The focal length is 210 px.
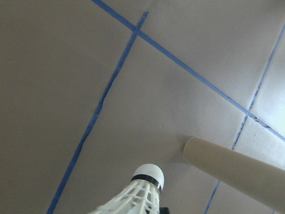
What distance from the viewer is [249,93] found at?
1.673 feet

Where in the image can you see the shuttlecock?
[143,192]

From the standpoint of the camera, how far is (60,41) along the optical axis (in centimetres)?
30.7

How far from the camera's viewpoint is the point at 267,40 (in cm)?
52.1

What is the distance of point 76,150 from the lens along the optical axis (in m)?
0.337

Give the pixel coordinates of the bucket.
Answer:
(236, 174)

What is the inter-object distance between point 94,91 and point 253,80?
392 millimetres

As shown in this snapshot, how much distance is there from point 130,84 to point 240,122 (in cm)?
30.7

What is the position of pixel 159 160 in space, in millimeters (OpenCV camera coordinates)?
(35, 97, 412)

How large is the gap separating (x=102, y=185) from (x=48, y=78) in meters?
0.196

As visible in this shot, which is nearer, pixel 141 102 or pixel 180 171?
pixel 141 102

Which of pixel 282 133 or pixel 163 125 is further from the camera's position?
pixel 282 133

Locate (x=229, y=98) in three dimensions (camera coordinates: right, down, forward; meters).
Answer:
(0.200, -0.029, 0.480)

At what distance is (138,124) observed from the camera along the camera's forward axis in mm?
380

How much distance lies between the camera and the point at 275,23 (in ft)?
1.731

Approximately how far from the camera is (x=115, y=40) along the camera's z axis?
0.344m

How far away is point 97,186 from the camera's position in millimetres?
358

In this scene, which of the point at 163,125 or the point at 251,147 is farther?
the point at 251,147

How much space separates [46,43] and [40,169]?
0.613 ft
